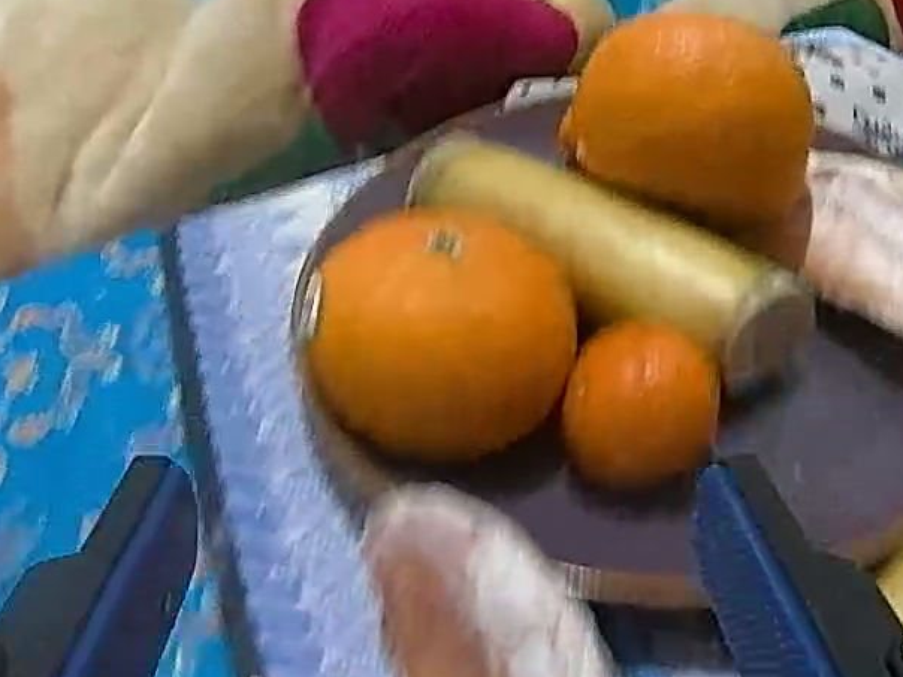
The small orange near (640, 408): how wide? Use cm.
3.5 centimeters
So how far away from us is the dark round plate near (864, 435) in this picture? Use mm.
209 millimeters
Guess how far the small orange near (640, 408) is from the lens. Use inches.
7.6 inches
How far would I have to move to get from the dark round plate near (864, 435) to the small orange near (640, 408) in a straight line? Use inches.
2.6 inches
